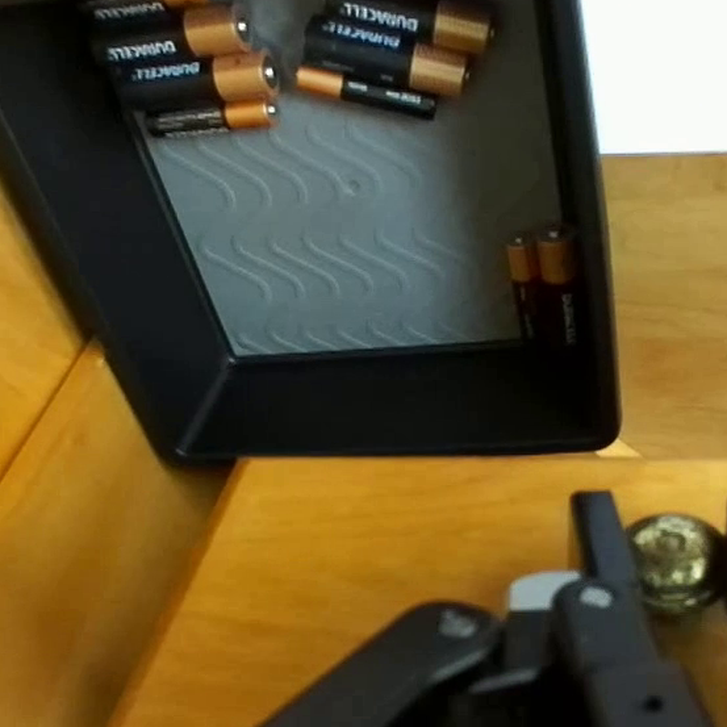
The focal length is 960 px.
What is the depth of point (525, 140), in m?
0.304
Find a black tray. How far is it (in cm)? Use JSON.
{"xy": [274, 259], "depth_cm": 34.8}
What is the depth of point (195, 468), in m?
0.382
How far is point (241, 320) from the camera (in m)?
0.369
